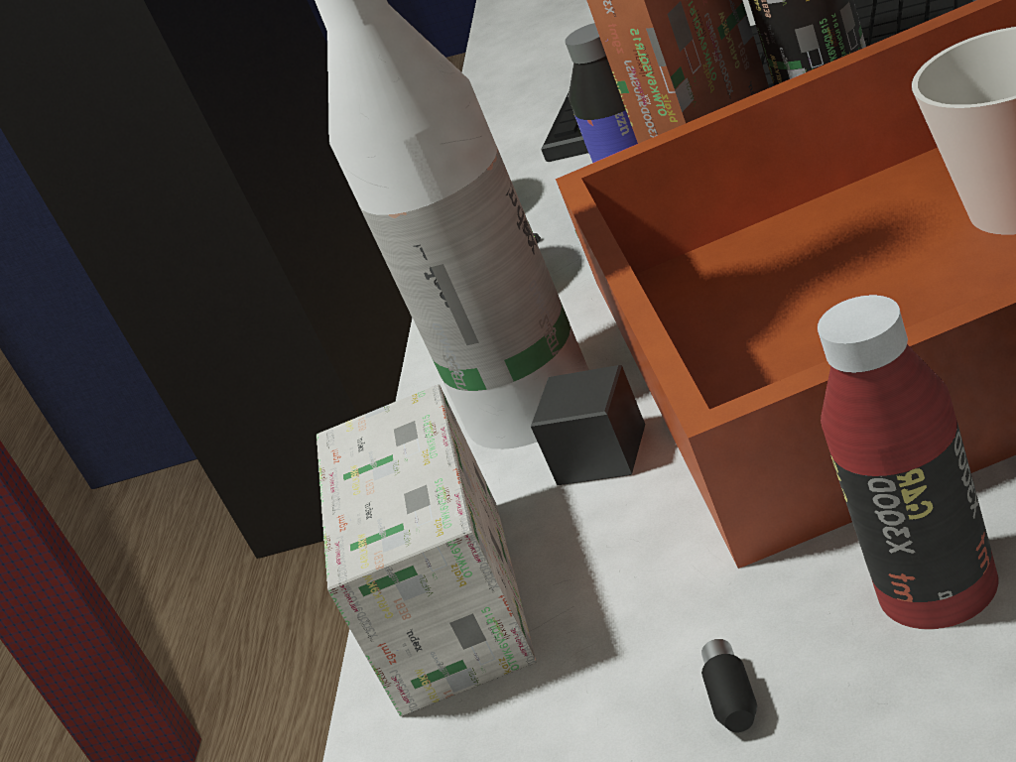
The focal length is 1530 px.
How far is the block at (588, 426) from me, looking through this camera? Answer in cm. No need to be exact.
75

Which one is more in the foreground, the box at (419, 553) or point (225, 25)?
box at (419, 553)

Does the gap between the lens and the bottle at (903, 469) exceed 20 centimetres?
yep

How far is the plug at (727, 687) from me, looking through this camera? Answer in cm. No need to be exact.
60

